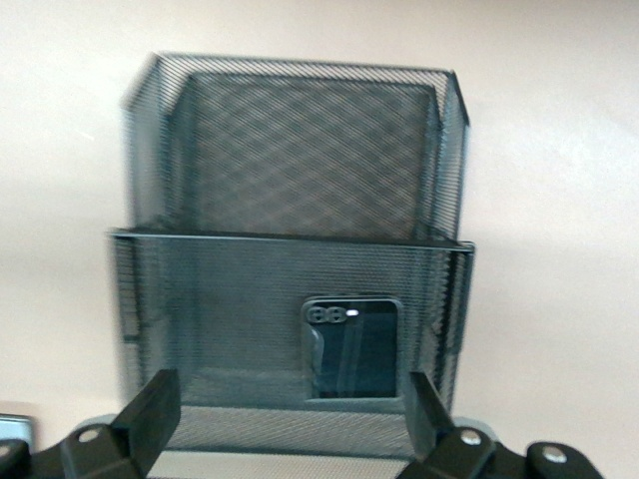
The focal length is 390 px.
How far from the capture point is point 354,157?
15.65 inches

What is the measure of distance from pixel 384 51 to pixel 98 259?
372mm

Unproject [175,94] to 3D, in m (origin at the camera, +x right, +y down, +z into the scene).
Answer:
(-0.131, -0.131, 0.342)

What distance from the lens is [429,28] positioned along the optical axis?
1.230 ft

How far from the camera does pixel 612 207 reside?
411mm

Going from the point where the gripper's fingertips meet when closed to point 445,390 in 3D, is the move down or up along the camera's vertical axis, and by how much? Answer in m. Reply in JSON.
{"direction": "down", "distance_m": 0.060}

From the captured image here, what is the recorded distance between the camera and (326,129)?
391 millimetres

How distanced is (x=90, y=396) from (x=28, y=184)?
252mm

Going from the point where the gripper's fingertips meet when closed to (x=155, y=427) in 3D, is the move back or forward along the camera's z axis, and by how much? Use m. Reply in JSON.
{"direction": "back", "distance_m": 0.038}

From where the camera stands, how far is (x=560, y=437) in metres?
0.47

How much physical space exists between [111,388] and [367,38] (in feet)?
1.57

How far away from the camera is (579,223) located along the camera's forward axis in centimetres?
41.4

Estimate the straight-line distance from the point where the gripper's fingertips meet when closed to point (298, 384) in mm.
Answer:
286

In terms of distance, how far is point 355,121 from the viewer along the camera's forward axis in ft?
1.28

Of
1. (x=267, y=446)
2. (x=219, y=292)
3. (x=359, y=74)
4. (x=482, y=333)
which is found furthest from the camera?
(x=482, y=333)

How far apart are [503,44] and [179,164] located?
33.7cm

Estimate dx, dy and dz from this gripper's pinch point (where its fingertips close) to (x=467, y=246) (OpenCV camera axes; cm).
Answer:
(11.5, -5.5, 11.2)

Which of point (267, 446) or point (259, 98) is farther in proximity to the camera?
point (259, 98)

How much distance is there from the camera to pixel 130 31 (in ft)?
1.22

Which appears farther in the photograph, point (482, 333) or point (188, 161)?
point (482, 333)

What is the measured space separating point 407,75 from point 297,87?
110mm

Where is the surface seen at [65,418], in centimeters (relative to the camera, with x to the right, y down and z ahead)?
(-30.7, 21.3, 45.8)

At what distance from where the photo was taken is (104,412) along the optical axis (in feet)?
1.50

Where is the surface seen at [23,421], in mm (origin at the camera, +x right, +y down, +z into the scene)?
(-353, 213, 453)

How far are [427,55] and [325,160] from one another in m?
0.14

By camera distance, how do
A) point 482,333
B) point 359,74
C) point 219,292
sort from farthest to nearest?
point 482,333
point 219,292
point 359,74

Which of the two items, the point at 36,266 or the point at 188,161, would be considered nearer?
the point at 188,161
